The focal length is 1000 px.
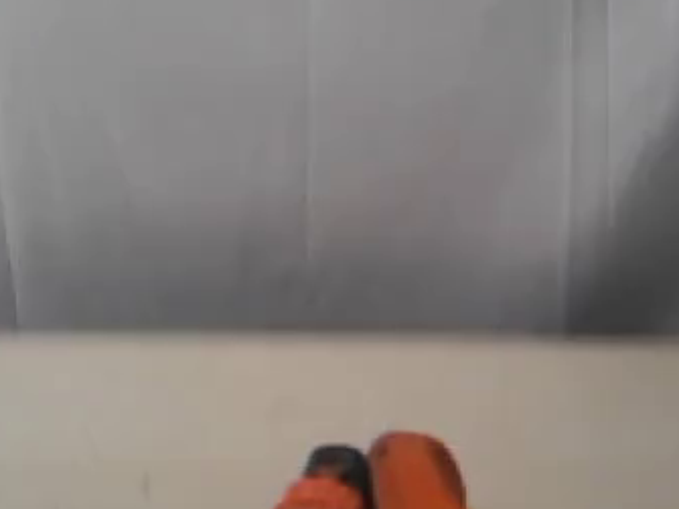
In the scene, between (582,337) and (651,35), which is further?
(582,337)

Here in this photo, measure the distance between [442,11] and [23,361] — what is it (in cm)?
39.7

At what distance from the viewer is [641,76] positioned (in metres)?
0.77

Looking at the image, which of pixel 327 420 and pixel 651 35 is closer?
pixel 327 420

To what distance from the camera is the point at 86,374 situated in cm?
70.1

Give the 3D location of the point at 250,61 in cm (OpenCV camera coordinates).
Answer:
(-6.8, -14.7, 76.3)

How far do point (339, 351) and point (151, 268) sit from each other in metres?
0.20

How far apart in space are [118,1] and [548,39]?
0.32 meters

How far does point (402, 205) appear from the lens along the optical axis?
816 mm

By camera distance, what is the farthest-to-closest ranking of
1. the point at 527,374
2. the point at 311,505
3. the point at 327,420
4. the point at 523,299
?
the point at 523,299 → the point at 527,374 → the point at 327,420 → the point at 311,505

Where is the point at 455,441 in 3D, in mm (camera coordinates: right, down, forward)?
(74, 119, 638)

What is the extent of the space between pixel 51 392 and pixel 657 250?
49.3 cm

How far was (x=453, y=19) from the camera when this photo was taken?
0.75m

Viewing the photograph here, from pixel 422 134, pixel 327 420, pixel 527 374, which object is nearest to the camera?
pixel 327 420

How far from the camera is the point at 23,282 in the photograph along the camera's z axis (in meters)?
0.85

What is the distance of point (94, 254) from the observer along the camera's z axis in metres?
0.84

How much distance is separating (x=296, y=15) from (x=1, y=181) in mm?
274

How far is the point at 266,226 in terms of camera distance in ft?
2.71

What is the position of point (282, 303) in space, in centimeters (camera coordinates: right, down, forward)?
(-4.9, 4.2, 85.9)

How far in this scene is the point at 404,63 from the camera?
2.505 ft

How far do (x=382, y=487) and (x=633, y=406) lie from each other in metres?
0.62

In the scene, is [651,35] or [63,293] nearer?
[651,35]

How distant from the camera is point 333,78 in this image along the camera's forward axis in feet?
2.52
